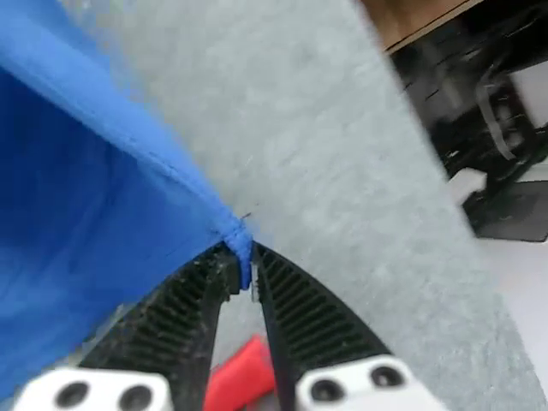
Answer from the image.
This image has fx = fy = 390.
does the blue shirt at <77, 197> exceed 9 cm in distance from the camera Yes.
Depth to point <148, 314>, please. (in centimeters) 9.6 cm.
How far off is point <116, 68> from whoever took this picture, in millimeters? 243 mm.
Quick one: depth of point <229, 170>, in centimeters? 27.0 cm.
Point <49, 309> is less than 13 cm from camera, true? No.
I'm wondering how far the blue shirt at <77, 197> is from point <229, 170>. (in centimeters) 9.7 cm.
